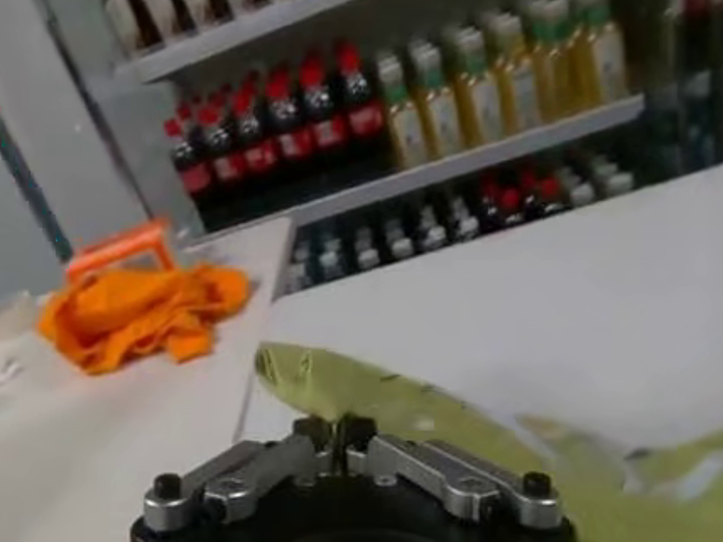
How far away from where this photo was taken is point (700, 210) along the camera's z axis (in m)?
0.529

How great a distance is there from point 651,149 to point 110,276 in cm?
96.2

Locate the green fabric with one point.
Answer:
[434,414]

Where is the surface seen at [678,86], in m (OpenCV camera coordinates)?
(0.506, -0.295, 0.965)

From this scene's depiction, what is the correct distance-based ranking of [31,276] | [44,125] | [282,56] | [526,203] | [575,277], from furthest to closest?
[31,276] → [44,125] → [282,56] → [526,203] → [575,277]

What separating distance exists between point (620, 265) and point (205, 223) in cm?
84.5

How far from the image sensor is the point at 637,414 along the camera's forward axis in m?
0.354

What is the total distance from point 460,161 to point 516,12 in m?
0.294

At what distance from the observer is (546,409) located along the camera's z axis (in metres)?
0.378

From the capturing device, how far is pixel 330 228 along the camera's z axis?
1.305 meters

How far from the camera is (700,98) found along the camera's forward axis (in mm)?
972

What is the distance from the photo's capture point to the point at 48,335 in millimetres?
616

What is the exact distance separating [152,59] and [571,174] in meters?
0.863

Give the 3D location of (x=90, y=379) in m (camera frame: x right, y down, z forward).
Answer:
(-0.311, 0.124, 0.603)

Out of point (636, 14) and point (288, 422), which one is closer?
point (288, 422)

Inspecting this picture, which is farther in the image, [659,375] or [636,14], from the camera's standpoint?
[636,14]

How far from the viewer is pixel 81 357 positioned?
24.22 inches

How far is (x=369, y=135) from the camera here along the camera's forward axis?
1.069 metres
